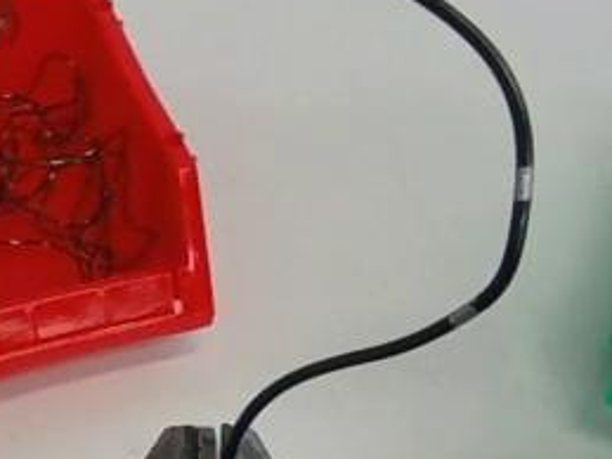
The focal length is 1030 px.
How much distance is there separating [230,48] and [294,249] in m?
0.148

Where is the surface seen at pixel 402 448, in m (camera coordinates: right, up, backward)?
(0.040, -0.094, -0.437)

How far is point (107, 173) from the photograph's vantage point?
0.474 metres

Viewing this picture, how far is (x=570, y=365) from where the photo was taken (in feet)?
1.588

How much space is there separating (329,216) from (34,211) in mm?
145

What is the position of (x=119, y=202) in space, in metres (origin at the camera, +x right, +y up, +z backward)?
(-0.086, 0.012, -0.465)

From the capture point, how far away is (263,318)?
46.8 centimetres

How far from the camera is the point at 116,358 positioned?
0.439 meters

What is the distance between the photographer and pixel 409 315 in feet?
1.591

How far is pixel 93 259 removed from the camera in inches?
18.04

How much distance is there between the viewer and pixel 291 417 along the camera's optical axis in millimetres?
436

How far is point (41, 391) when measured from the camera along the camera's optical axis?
0.421 m

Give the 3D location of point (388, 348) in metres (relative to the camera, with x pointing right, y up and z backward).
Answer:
(0.036, -0.054, -0.460)

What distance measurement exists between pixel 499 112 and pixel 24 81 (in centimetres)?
26.3

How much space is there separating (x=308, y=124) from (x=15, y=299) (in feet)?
0.710

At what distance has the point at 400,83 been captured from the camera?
0.595 metres

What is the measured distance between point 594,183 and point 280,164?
0.568 feet
